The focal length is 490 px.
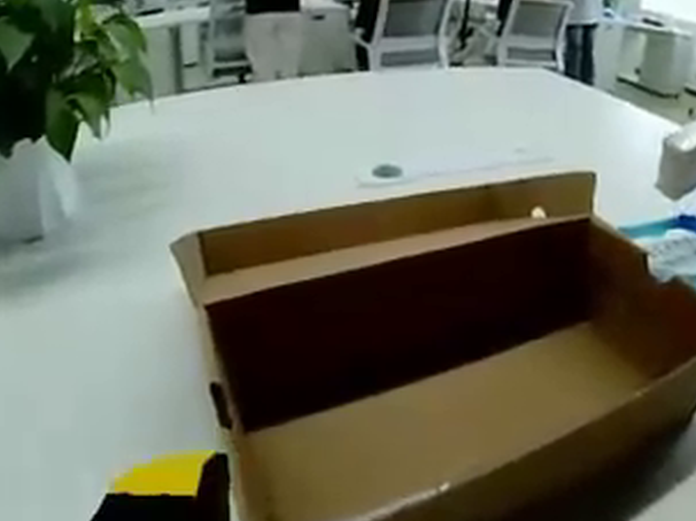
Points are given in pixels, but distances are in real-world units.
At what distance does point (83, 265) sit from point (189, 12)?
3315mm

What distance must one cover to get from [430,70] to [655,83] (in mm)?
4039

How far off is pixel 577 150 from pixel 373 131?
32.8 centimetres

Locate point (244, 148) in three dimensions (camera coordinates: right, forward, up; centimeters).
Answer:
(-16.5, 72.2, 16.6)

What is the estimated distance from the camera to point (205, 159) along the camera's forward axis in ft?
2.27

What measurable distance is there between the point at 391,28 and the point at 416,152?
7.115 feet

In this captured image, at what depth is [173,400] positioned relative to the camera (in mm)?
331

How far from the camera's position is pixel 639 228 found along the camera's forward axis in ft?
1.37

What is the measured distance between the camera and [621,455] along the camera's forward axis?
0.23 m

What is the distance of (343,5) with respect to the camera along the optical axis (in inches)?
117.59

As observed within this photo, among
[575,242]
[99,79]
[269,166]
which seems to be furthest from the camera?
[269,166]

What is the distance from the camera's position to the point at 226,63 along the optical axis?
2.95m

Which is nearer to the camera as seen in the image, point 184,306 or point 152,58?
point 184,306

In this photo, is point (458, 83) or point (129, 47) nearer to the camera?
point (129, 47)

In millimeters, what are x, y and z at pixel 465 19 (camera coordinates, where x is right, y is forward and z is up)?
(870, 3606, 2008)

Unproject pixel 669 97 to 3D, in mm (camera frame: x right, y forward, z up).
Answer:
(3022, 3749, 1621)

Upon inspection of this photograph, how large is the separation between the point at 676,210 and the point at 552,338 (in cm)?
33.7

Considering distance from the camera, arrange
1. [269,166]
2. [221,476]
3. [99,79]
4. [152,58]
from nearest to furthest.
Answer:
[221,476]
[99,79]
[269,166]
[152,58]

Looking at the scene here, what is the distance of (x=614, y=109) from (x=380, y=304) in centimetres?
87.8

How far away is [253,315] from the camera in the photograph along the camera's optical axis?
11.22 inches

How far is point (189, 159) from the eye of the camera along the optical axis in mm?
697

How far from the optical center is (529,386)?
315 mm

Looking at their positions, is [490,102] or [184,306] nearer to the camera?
[184,306]
